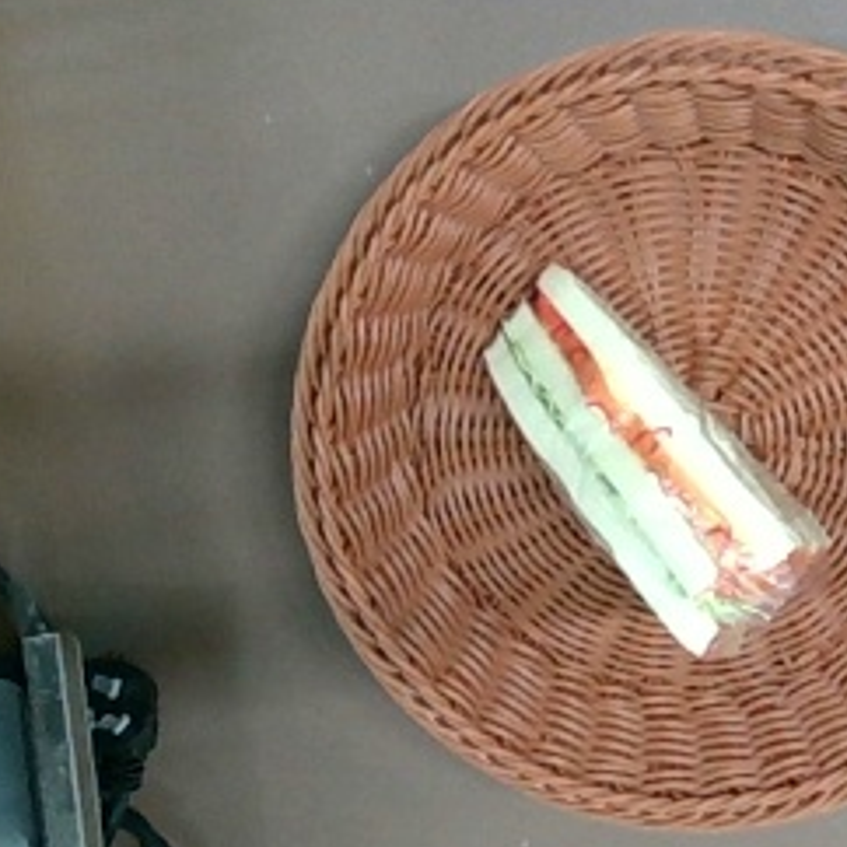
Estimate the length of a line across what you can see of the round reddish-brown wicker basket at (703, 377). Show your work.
True size: about 29.3 cm
Opposite edges: (703, 33), (703, 827)
Size in pixels = 827 - 33 = 794 px
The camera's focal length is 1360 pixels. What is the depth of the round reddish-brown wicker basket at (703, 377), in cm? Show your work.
Depth = focal length * true size / size in pixels = 1360 * 29.3 / 794 = 50.2 cm
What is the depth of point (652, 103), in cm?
47.3
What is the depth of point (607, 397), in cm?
46.1
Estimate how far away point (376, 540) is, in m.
0.516
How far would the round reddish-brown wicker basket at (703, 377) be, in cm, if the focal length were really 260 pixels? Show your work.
Depth = focal length * true size / size in pixels = 260 * 29.3 / 794 = 9.6 cm
